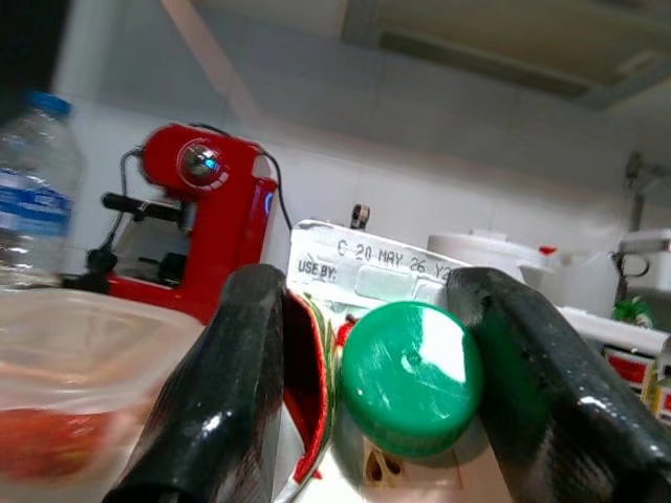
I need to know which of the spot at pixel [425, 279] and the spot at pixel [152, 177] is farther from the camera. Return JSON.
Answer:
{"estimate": "spot at pixel [152, 177]"}
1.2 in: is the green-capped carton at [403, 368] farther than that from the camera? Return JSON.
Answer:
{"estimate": true}
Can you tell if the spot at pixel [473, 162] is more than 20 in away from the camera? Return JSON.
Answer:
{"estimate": true}
